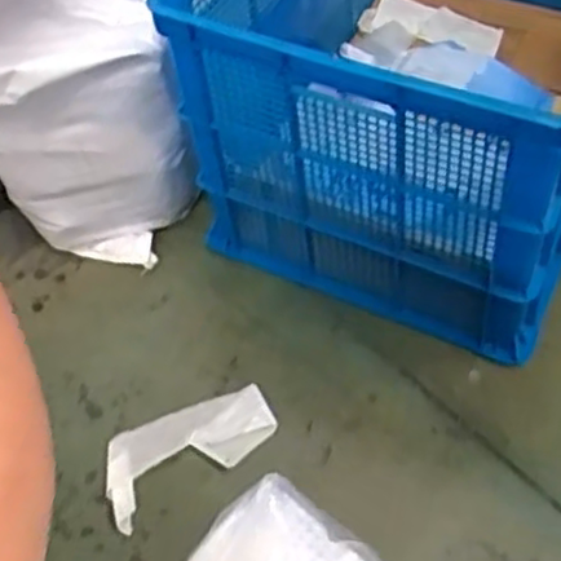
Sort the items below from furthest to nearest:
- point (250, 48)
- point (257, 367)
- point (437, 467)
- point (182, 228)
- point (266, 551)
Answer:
point (182, 228), point (257, 367), point (437, 467), point (250, 48), point (266, 551)

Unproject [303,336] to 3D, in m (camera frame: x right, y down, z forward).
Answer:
(0.036, 0.087, 1.390)

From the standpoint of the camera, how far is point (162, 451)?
129.0 cm

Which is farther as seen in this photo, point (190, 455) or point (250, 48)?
point (190, 455)

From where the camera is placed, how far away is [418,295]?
1.344 metres

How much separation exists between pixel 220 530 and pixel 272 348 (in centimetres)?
90.6

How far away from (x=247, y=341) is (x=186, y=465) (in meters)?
0.219

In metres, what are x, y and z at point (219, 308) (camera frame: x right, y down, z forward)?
(-0.099, 0.044, 1.433)

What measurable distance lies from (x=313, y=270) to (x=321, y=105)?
1.302 feet

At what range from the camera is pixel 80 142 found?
1.334 m

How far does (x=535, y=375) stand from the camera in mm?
1314

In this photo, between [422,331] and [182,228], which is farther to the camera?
[182,228]

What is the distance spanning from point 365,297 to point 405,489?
32.3cm

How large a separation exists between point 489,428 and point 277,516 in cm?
86.0

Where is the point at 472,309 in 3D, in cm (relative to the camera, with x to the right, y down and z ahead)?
(28.4, 4.2, 130.4)

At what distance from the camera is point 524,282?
1.168m

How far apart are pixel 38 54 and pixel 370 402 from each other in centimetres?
68.4

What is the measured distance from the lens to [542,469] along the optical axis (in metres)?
1.224

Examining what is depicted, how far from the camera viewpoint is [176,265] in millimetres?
1483

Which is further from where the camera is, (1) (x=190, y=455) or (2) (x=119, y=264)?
(2) (x=119, y=264)

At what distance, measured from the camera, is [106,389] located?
1.334 meters

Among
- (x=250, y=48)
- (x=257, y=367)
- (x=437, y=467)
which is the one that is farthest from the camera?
(x=257, y=367)

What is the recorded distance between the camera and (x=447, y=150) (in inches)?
41.43
